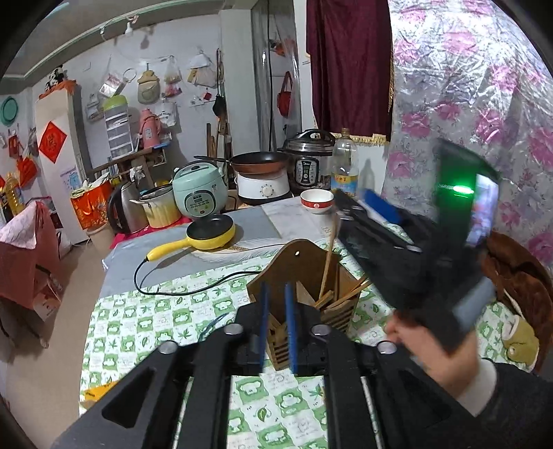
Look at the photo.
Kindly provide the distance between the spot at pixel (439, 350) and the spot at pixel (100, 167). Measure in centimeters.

220.4 centimeters

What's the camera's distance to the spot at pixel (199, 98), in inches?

69.5 inches

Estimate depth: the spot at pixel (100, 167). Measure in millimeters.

1335 millimeters

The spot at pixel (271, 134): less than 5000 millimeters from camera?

Yep

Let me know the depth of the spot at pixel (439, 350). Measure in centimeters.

8.5 centimeters

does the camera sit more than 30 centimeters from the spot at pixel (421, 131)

Yep

